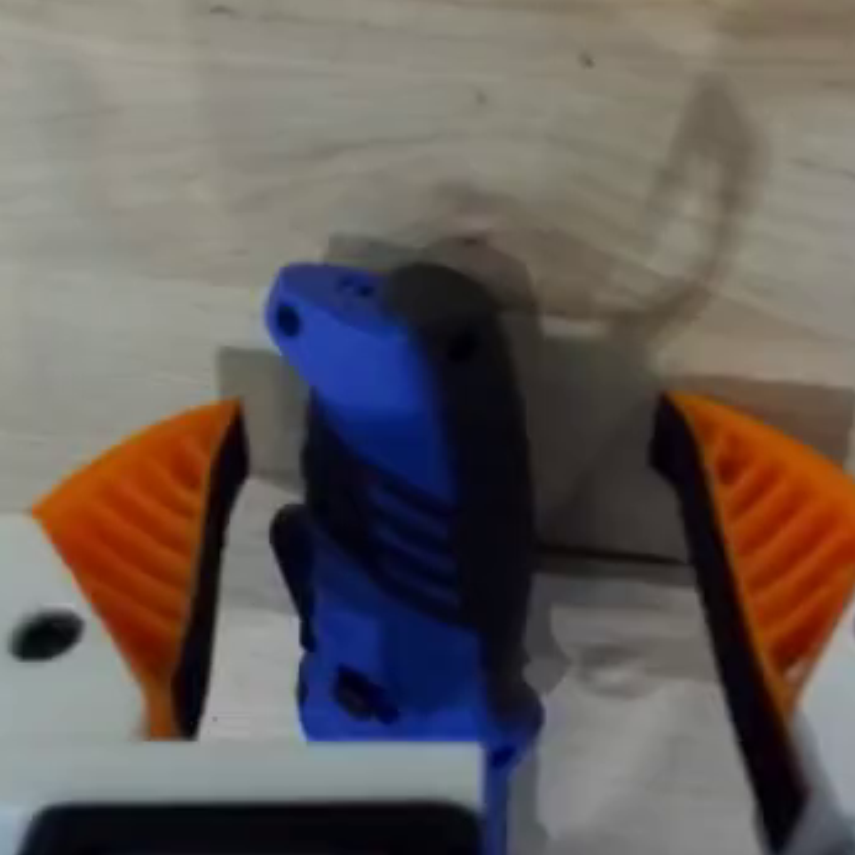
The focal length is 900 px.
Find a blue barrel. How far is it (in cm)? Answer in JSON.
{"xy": [396, 539], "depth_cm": 17.5}
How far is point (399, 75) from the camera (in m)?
0.179
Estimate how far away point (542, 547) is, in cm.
22.0
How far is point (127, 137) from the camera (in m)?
0.196
